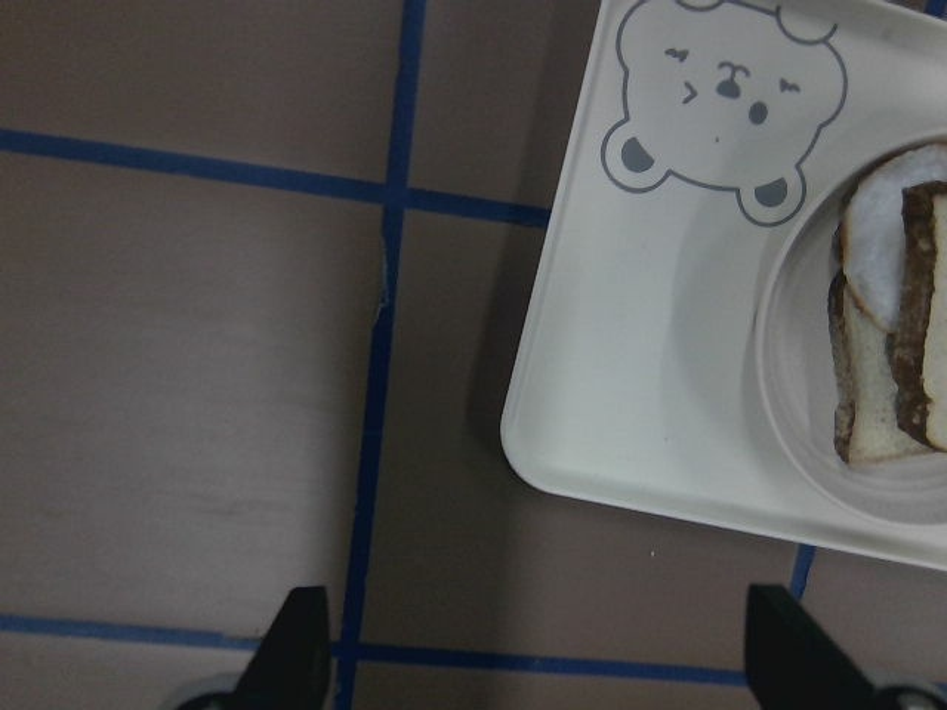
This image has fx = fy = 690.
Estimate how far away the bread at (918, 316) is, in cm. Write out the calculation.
True span ≈ 12.2 cm
Opposite edges: (918, 185), (918, 440)
Span in pixels = 440 − 185 = 255 px
Depth = focal length × true span ÷ span in pixels = 690 × 12.2 ÷ 255 = 33.0 cm
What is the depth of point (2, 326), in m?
0.32
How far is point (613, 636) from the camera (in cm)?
37.6
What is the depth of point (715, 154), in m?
0.34
